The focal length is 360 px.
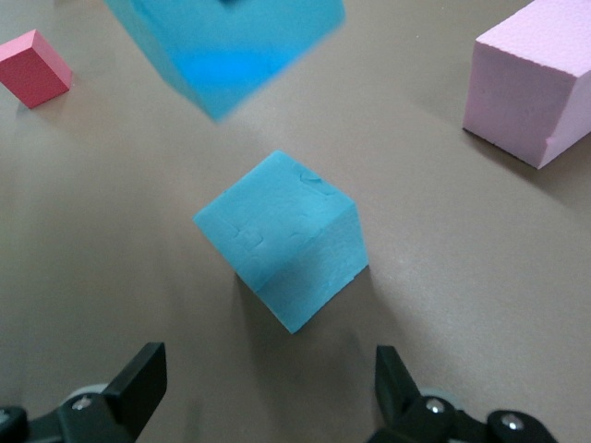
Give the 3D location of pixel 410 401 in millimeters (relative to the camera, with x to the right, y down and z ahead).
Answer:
(36, 57, 112)

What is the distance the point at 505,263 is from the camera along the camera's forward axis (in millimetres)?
188

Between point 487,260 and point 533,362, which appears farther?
point 487,260

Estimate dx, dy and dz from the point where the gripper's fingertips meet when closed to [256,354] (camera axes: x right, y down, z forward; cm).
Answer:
(-1.2, 1.3, 3.3)

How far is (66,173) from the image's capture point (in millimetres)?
353

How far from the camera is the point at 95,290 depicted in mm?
254

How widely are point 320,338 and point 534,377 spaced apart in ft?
0.33

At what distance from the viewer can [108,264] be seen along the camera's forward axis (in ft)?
0.87

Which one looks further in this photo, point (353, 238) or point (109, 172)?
point (109, 172)

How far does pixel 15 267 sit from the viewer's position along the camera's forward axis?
11.50 inches

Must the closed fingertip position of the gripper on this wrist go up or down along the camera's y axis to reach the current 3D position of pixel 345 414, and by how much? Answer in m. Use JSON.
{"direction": "down", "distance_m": 0.031}

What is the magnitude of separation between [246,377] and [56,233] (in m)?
0.22

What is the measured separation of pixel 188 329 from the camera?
21.6 centimetres

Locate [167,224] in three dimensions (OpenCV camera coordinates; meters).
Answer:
(-0.100, 0.001, 0.273)

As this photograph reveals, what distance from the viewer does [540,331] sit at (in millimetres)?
166

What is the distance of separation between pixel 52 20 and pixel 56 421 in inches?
32.08

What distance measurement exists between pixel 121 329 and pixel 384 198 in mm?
190

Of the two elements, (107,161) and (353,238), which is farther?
(107,161)

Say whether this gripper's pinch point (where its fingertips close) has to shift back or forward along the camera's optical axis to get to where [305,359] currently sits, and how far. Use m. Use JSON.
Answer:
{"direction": "forward", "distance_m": 0.025}

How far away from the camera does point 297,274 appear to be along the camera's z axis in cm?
16.6

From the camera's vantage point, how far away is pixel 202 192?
0.28 m

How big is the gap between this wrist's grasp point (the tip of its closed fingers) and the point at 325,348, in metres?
0.04

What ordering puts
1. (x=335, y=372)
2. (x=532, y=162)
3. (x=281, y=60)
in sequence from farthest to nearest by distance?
(x=532, y=162), (x=335, y=372), (x=281, y=60)

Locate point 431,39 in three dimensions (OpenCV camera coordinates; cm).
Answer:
(12.0, -16.5, 31.8)

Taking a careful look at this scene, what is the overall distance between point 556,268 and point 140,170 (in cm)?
31.7

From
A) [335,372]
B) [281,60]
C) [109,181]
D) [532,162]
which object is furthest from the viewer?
[109,181]

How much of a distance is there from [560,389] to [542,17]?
190 millimetres
